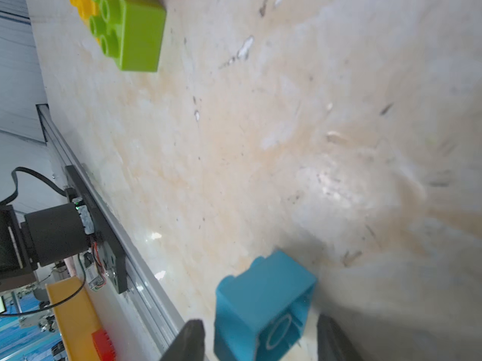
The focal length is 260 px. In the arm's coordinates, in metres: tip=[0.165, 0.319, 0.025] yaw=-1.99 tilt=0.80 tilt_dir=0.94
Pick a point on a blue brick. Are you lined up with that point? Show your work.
Blue brick: pixel (263, 300)
Where the gripper would land if lowered straight down: (264, 325)
Offset right in the picture: about 0.005 m
Offset up in the picture: about 0.016 m
Picture right, in the arm's axes = (cos(yaw), sin(yaw)) = (cos(-1.99), sin(-1.99)) = (-0.407, -0.913)
Picture up, in the arm's axes = (-sin(yaw), cos(yaw)) = (0.913, -0.407)
Move = offset right * picture right + offset up * picture up = 0.005 * (-0.407, -0.913) + 0.016 * (0.913, -0.407) = (0.013, -0.011) m
Target = tip + move = (0.165, 0.319) + (0.013, -0.011) = (0.178, 0.308) m
Length of the move = sqrt(0.013^2 + (-0.011)^2) = 0.017 m
Lined up (within 0.02 m)? 0.017 < 0.02, so yes
